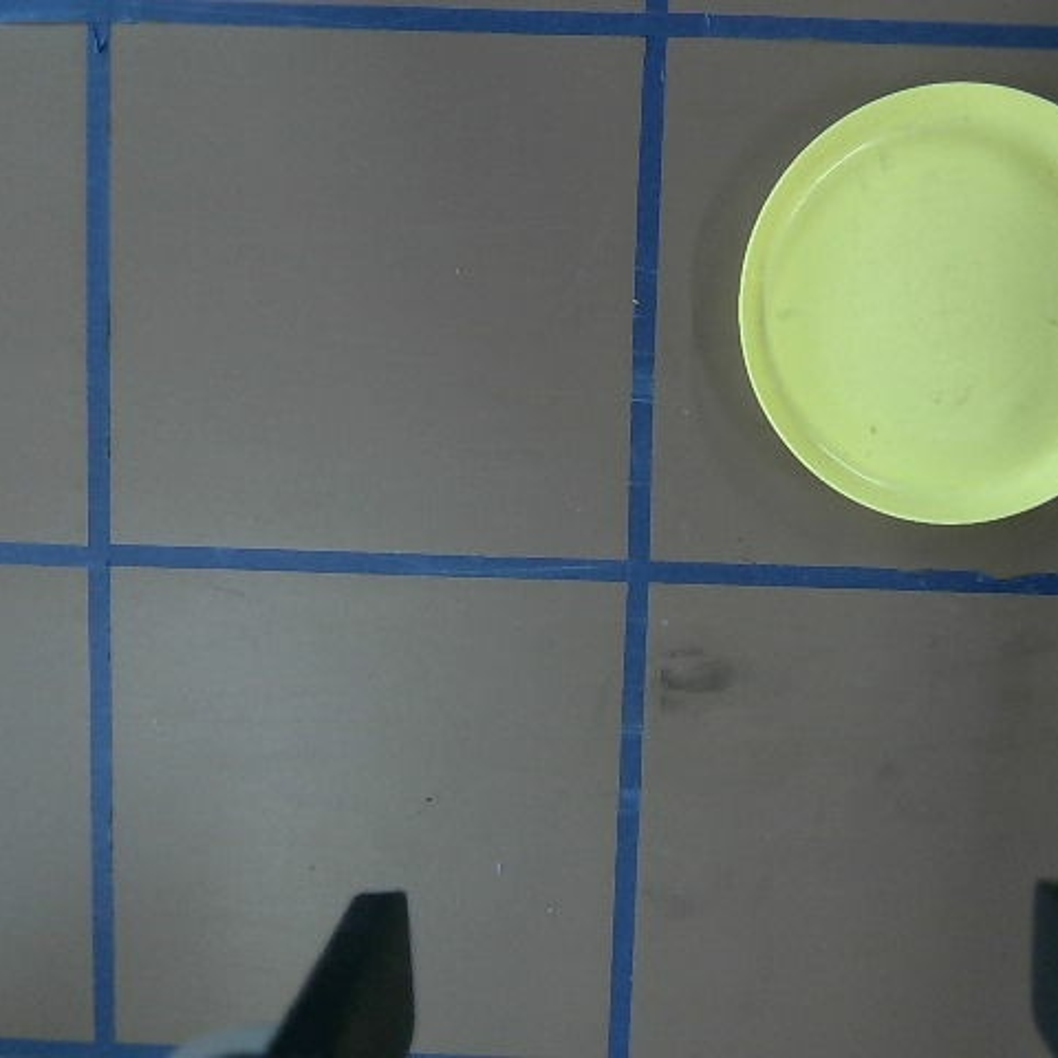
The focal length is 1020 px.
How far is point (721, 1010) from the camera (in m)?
0.479
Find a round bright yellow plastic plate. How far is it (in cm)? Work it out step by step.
Pixel: (957, 274)
Edges: (956, 84), (956, 523)
Size in pixels = 523 − 84 = 439 px
Actual size ≈ 18.4 cm
Depth = focal length × actual size / size in pixels = 1020 × 18.4 / 439 = 42.8 cm
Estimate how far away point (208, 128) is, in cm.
44.3
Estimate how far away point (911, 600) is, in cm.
46.1
